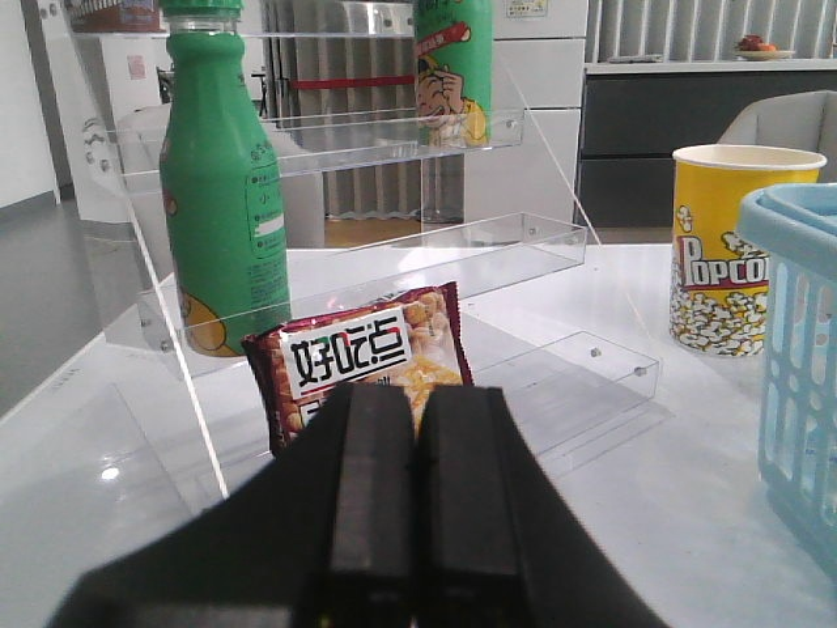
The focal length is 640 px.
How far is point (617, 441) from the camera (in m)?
0.468
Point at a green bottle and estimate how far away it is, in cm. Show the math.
Pixel: (219, 170)
Opposite edges: (161, 182), (278, 167)
Size in pixels = sqrt((278 - 161)^2 + (182 - 167)^2) = 118 px
True size ≈ 6.3 cm
Depth = focal length * true size / size in pixels = 640 * 6.3 / 118 = 34.2 cm
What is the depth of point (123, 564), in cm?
6.3
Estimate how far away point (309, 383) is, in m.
0.353
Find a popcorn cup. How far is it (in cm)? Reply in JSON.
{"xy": [719, 271], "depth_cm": 55.9}
